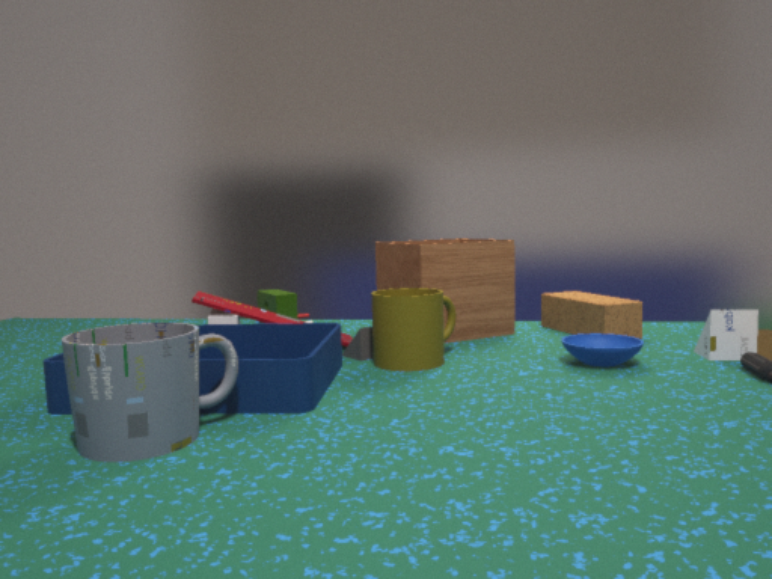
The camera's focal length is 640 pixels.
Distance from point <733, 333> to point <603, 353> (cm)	15.1 centimeters
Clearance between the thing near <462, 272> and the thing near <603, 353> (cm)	14.5 centimeters
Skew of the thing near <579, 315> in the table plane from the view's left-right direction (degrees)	70°
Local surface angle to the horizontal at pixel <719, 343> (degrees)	90°
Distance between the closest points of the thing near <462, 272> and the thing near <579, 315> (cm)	6.2 centimeters
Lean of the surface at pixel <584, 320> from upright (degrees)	0°
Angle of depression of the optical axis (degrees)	6°
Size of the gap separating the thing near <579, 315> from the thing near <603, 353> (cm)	7.0 centimeters
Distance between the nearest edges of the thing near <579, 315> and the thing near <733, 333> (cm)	8.5 centimeters
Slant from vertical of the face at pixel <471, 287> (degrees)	0°
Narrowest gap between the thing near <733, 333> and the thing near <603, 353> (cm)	7.2 centimeters
